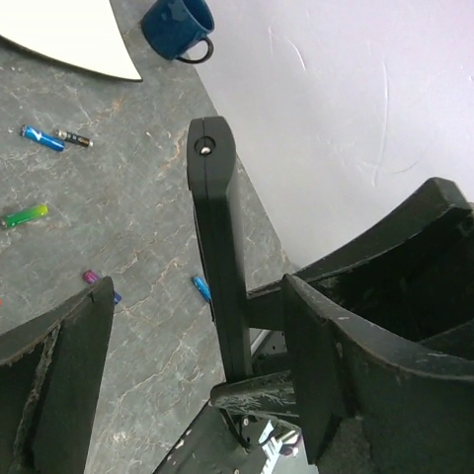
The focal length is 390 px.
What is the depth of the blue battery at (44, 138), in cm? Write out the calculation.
Real size ≈ 4.2 cm
Opposite edges: (21, 128), (63, 147)
Size in pixels = √((63 - 21)² + (147 - 128)²) = 46 px
Depth = focal length × real size / size in pixels = 390 × 4.2 / 46 = 35.6 cm
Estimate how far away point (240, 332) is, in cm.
14.0
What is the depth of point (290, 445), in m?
0.52
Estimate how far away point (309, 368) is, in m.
0.11
